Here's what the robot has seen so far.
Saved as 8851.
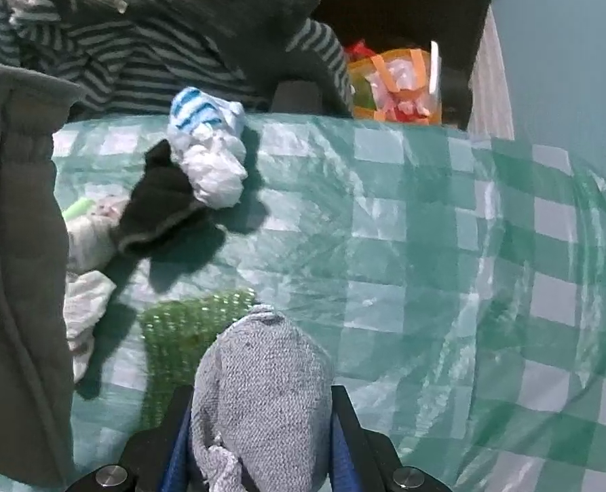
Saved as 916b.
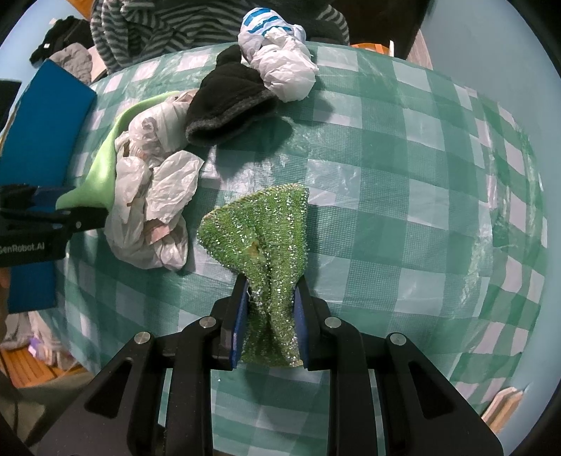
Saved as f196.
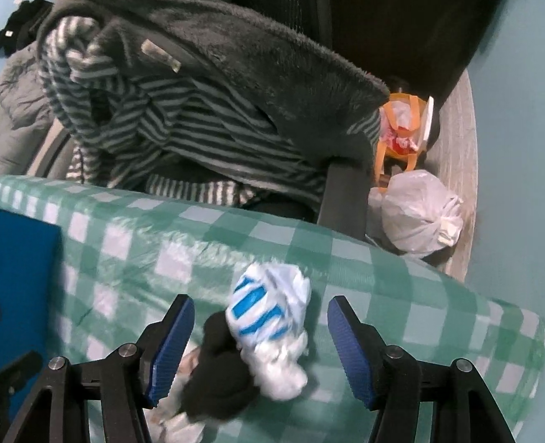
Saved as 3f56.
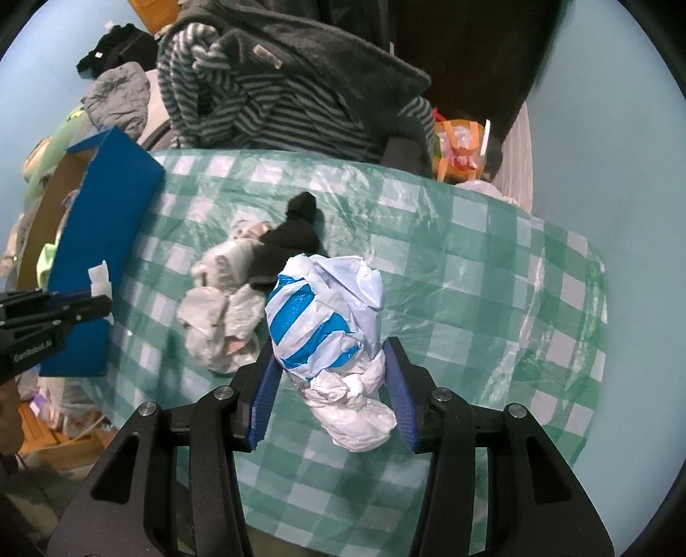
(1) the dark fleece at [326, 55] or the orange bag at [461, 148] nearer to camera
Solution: The dark fleece, I think.
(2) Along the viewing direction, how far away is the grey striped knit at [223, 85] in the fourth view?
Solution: Looks like 0.362 metres.
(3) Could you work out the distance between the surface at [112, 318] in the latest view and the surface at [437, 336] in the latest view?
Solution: ~0.283 metres
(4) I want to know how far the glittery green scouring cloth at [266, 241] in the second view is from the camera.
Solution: It's roughly 0.109 metres from the lens.
